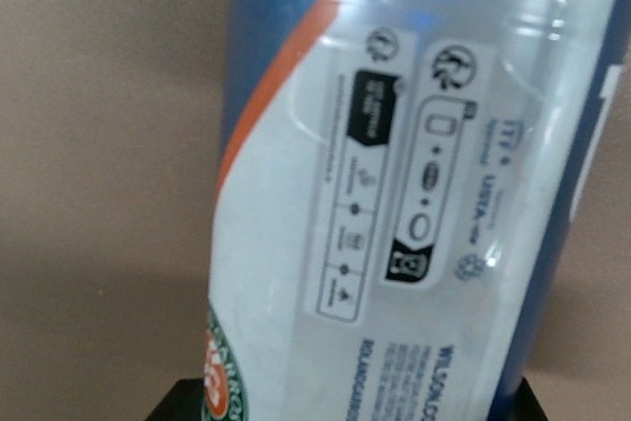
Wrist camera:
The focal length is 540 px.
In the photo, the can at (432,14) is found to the right of the gripper.
